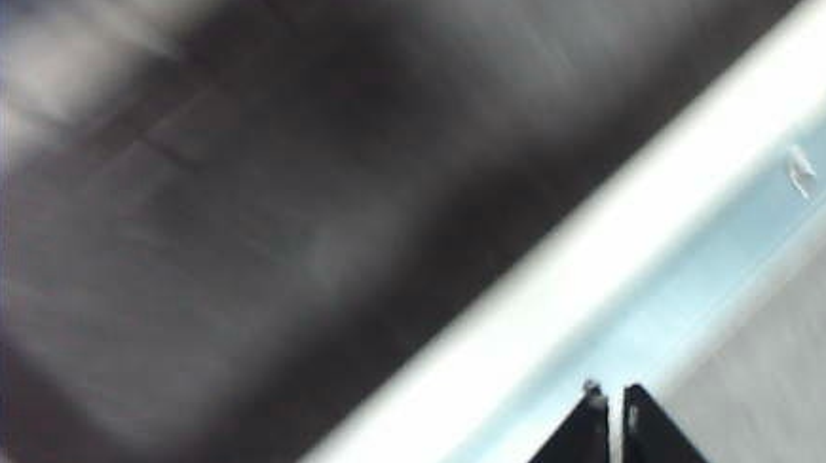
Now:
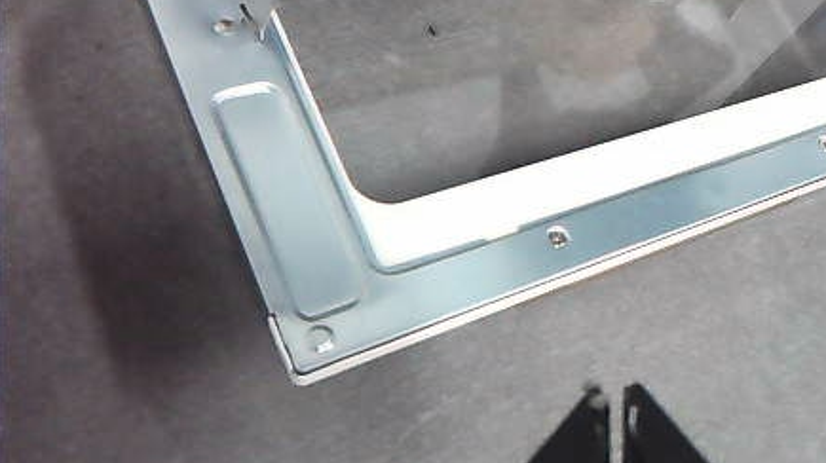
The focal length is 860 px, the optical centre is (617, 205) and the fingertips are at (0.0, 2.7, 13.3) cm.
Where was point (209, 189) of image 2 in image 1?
out of view
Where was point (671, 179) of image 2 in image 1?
[577, 338]
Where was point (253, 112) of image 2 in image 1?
out of view
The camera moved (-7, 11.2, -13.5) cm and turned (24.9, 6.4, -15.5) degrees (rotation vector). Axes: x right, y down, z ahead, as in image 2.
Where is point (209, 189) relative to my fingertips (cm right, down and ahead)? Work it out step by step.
Match in image 1: out of view, so can't triangulate
Depth ≈ 27.0 cm
Right of the camera = (x − centre x) × depth ÷ focal length = (209 − 617) × 27.0 ÷ 860 = -12.8 cm
Down from the camera = (y − centre y) × depth ÷ focal length = (189 − 205) × 27.0 ÷ 860 = -0.5 cm
From the fingertips = (right, down, depth) − fingertips = (-12.8, -0.5, 27.0) − (0.0, 2.7, 13.3) = (-12.8, -3.2, 13.7) cm
Between the fingers? no
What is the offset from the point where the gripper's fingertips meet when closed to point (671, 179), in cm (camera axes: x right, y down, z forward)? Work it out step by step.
Match in image 1: (577, 338)
Lens distortion: small
Corrected for the turn = (577, 338) rotated by (-24.9, -6.4, 15.5) degrees = (364, 744)
Disparity in y = 744 − 179 = 565 px
Pixels from centre = 744 − 205 = 539 px
Depth = (focal length × move down − pixels from centre × move ahead) ÷ disparity = (860 × 11.2 − 539 × (-13.5)) ÷ 565 = (9632 − (-7276.5)) ÷ 565 = 16908.5 ÷ 565 = 29.9 cm
Right of the camera = (x − centre x) × depth ÷ focal length = (671 − 617) × 29.9 ÷ 860 = 1.9 cm
Down from the camera = (y − centre y) × depth ÷ focal length = (179 − 205) × 29.9 ÷ 860 = -0.9 cm
From the fingertips = (right, down, depth) − fingertips = (1.9, -0.9, 29.9) − (0.0, 2.7, 13.3) = (1.9, -3.6, 16.6) cm
Between the fingers? no
